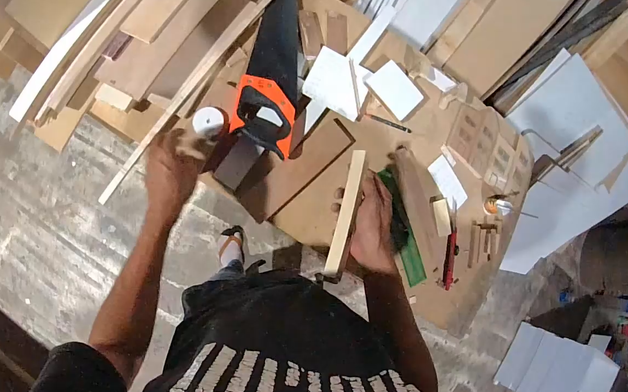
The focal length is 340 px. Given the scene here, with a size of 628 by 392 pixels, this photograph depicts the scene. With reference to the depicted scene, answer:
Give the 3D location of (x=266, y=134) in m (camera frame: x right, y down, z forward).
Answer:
(-0.088, -0.116, 0.623)

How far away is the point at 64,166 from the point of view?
51.10 inches

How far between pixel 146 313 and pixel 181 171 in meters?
0.21

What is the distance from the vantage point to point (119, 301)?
1.170 feet

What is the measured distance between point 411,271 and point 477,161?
0.31 metres

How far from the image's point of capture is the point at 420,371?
0.38m

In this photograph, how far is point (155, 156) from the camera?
0.45 metres

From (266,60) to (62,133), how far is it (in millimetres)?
453

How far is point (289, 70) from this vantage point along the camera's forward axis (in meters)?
0.63

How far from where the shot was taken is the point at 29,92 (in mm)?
480

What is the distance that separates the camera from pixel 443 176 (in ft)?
2.39

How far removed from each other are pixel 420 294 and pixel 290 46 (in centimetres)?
59.4

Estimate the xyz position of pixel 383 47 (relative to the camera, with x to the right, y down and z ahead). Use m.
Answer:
(0.180, -0.345, 0.735)

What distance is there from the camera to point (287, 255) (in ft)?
4.68

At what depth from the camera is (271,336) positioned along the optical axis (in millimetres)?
319

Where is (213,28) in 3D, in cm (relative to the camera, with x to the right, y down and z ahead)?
(-19.6, -35.7, 62.4)

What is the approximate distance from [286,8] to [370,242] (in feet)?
1.71

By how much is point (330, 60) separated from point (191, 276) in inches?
43.11
